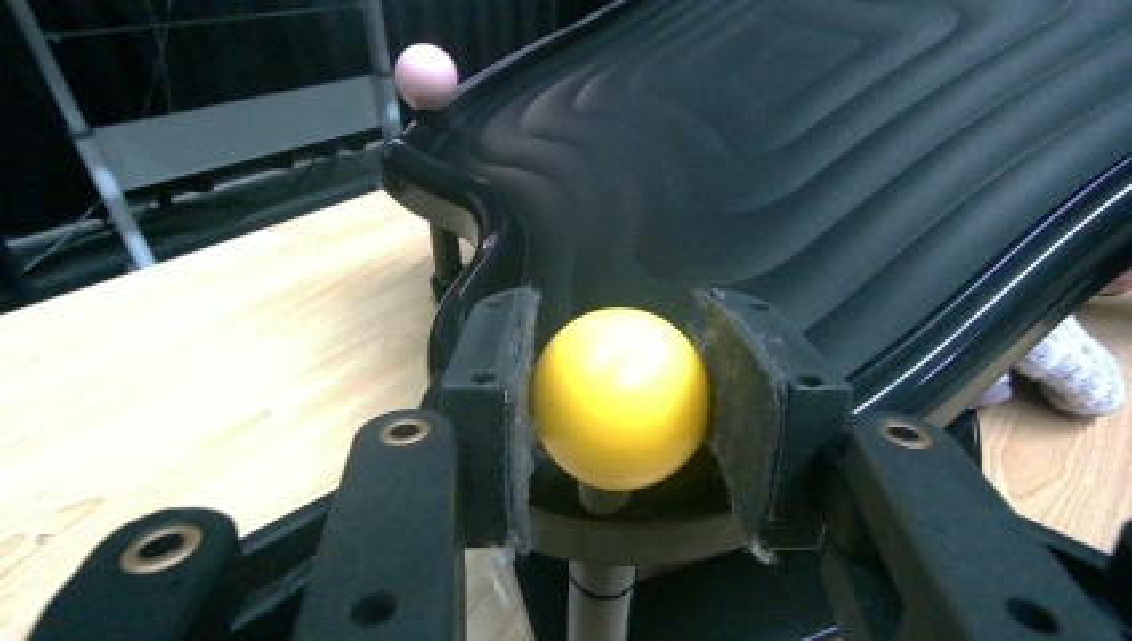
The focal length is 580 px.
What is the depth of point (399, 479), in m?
0.062
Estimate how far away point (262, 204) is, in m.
1.863
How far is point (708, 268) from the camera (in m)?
0.157
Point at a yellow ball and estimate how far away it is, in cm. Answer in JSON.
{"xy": [618, 385], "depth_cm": 8.5}
